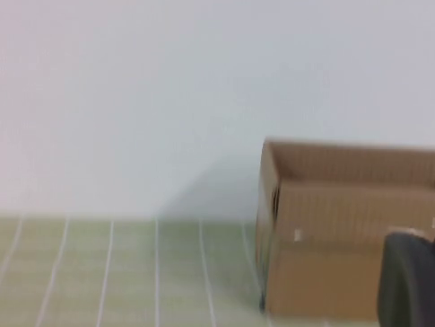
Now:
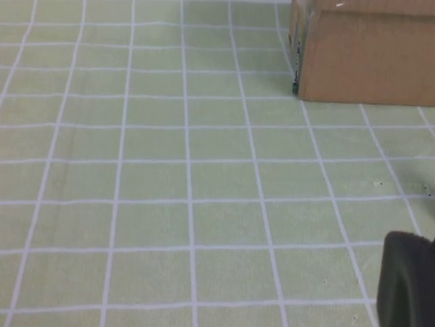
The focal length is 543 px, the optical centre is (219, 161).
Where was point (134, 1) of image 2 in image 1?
[112, 223]
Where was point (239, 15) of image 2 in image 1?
[209, 233]
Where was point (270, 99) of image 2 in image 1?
[238, 318]
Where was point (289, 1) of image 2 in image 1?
[254, 222]
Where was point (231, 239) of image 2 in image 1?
out of view
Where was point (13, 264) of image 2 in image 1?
out of view
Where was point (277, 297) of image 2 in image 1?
out of view
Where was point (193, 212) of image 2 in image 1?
out of view
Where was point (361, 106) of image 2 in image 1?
[324, 325]
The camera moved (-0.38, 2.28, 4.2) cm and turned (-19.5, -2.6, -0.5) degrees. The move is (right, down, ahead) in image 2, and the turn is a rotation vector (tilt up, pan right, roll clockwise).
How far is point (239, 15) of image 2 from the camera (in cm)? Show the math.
Same point in image 1: (209, 233)
Lens distortion: small
Without the rotation = (209, 233) rotated by (19.5, 2.6, 0.5) degrees = (234, 46)
Shift in y = 46 − 15 = 31 px
Pixels from centre = 46 − 161 = -115 px
Depth = (focal length × move down − pixels from centre × move ahead) / shift = (543 × 2.28 − (-115) × 4.2) / 31 = (1238.04 − (-483)) / 31 = 1721.04 / 31 = 55.5 cm
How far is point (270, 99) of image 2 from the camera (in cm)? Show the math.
Same point in image 1: (238, 318)
Lens distortion: small
Without the rotation = (238, 318) rotated by (19.5, 2.6, 0.5) degrees = (261, 129)
Shift in y = 129 − 99 = 30 px
Pixels from centre = 129 − 161 = -32 px
Depth = (focal length × move down − pixels from centre × move ahead) / shift = (543 × 2.28 − (-32) × 4.2) / 30 = (1238.04 − (-134.4)) / 30 = 1372.44 / 30 = 45.7 cm
